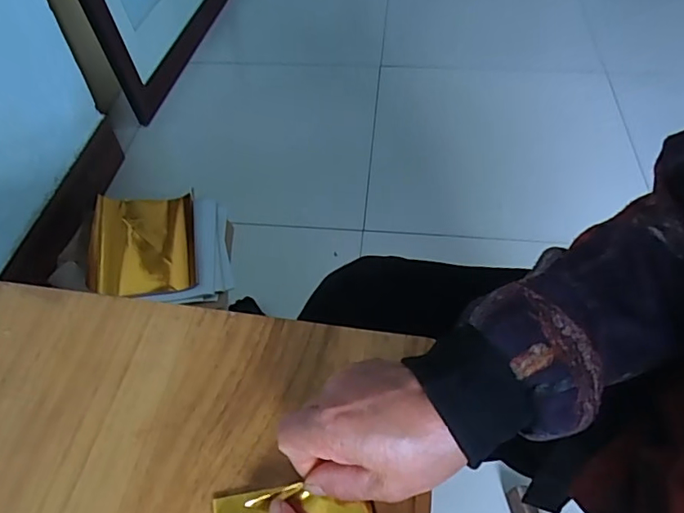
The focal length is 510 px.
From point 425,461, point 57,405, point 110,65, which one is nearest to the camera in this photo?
point 425,461

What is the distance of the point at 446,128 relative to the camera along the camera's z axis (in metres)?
1.561

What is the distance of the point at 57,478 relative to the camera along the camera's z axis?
0.315 meters

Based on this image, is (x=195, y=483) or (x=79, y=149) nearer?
(x=195, y=483)

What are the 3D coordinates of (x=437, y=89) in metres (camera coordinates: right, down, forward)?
(0.261, -0.458, 1.398)

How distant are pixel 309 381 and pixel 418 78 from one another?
1150 millimetres

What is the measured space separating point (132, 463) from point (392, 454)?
17.2 centimetres

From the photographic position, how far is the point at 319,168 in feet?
4.369

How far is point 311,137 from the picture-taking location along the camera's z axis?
4.210 feet

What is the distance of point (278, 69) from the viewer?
1310 millimetres

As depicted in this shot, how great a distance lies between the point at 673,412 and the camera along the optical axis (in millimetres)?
304

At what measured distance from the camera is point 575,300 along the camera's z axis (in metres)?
0.268

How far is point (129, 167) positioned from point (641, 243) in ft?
3.690

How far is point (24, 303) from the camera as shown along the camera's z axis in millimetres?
392

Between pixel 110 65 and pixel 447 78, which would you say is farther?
pixel 447 78

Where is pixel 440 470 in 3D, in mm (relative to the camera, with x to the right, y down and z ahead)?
(51, 110, 263)

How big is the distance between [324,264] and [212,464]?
0.711 metres

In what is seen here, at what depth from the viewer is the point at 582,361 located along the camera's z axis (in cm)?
25.5

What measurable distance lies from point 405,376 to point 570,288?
9.9cm

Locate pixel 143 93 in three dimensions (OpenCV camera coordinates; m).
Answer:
(-0.467, -0.383, 1.186)

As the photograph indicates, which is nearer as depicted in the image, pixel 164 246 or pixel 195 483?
pixel 195 483

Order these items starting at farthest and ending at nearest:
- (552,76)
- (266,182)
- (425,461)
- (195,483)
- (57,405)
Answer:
(552,76)
(266,182)
(57,405)
(195,483)
(425,461)

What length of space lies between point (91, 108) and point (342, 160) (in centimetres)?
61.0
